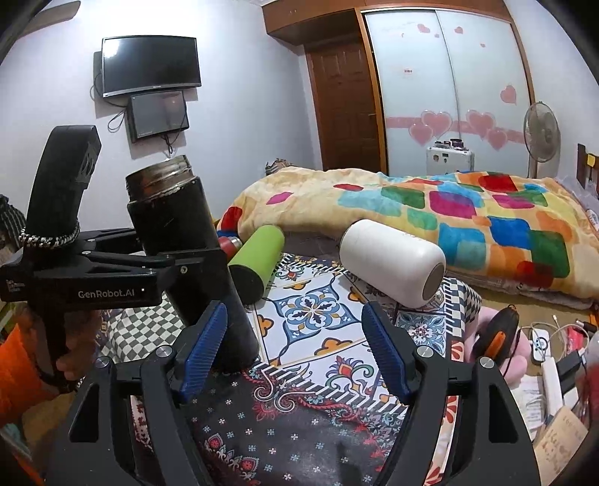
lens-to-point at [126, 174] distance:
103.1 cm
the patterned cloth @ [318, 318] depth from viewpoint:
27.6 cm
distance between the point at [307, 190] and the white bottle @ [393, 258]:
56.2 cm
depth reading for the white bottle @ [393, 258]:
24.7 cm
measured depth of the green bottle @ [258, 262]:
31.9 cm
